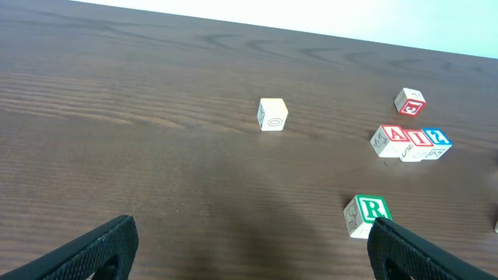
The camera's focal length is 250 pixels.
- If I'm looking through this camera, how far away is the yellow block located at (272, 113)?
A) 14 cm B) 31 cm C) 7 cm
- B
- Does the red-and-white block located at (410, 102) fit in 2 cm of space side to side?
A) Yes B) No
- B
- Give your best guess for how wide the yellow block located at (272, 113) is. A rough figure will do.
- 4 cm
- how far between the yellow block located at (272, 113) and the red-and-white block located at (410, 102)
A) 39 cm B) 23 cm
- B
